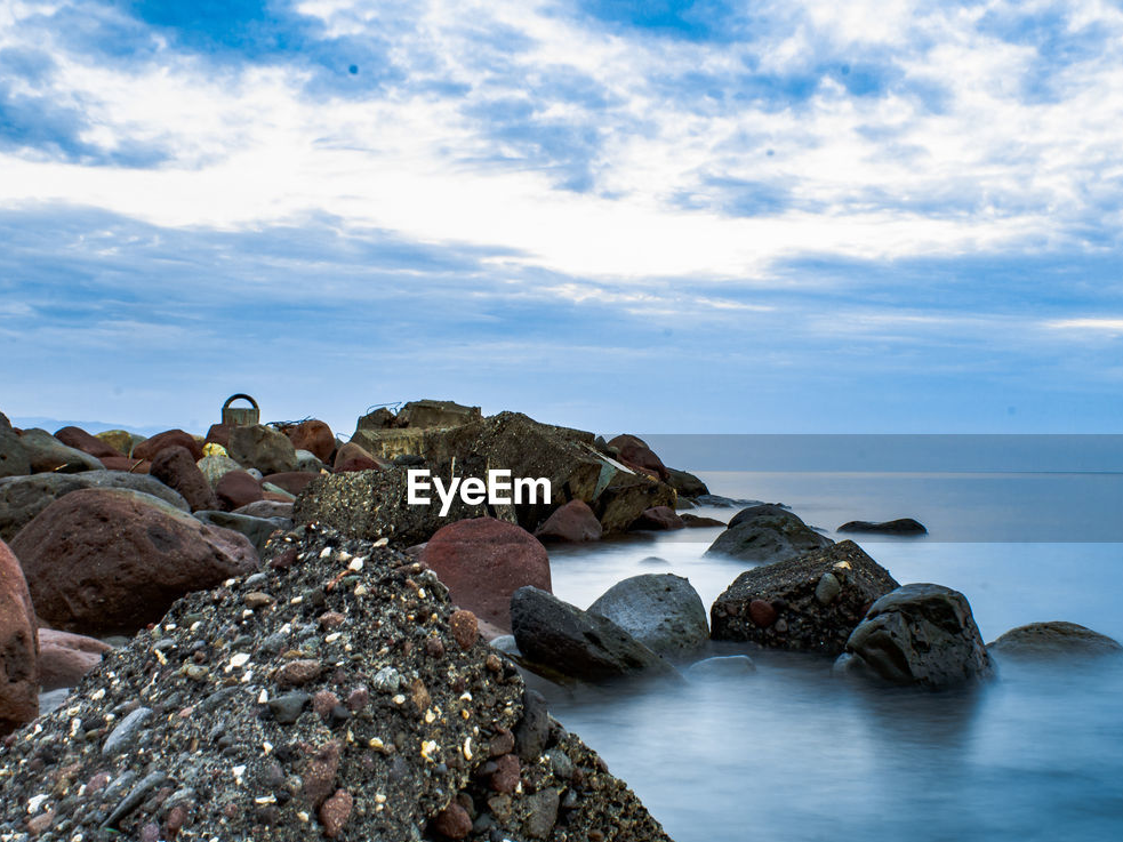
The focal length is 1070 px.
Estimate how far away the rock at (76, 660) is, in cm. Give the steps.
Endpoints: (38, 649), (111, 649)
True size ~ 31.6 cm
Size in the image = 111 - 38 = 73 px
Distance from the camera = focal length * true size / size in the image = 1070 * 31.6 / 73 = 463.2 cm
